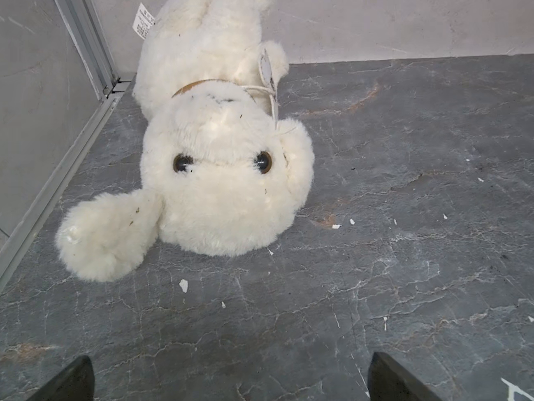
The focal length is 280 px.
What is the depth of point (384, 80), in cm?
35.7
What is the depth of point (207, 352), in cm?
18.1
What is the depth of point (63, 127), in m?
0.39
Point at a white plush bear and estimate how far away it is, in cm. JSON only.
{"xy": [222, 187], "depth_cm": 17.5}
